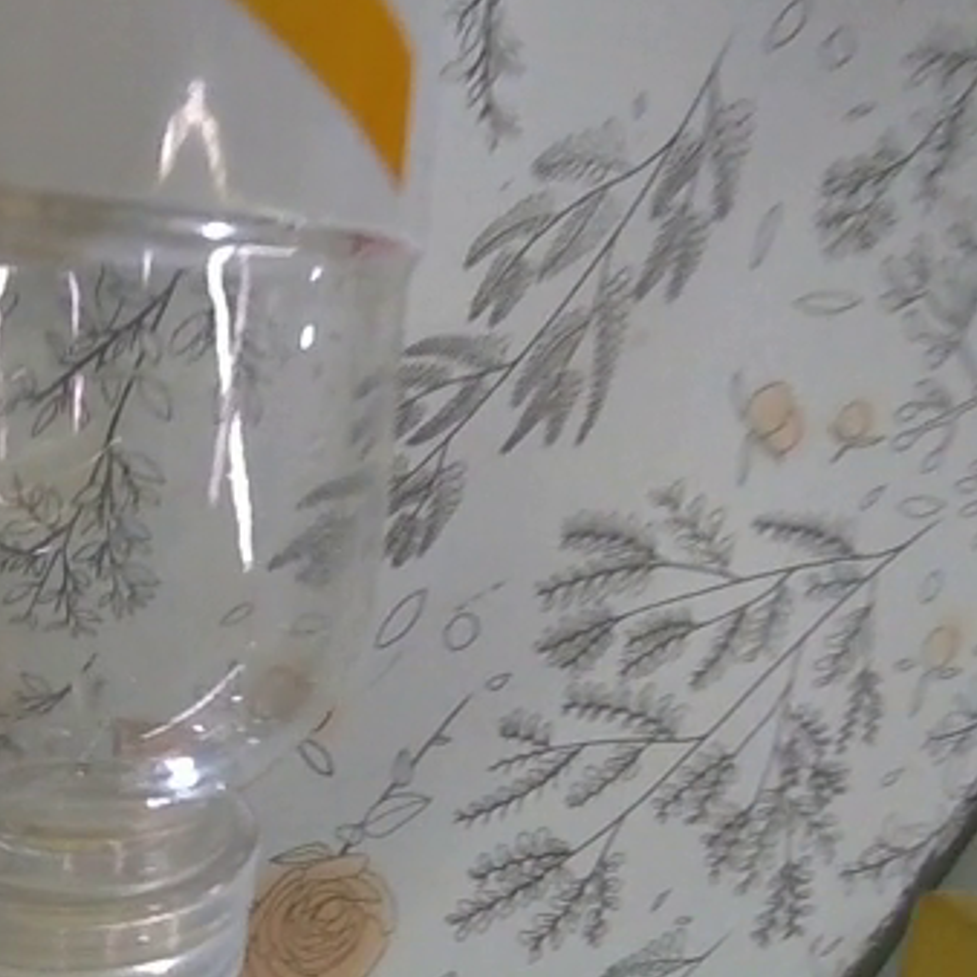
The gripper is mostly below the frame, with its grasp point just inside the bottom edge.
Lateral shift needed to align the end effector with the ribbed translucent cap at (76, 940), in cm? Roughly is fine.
Left 3 cm.
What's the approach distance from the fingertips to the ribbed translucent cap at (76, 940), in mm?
16 mm.
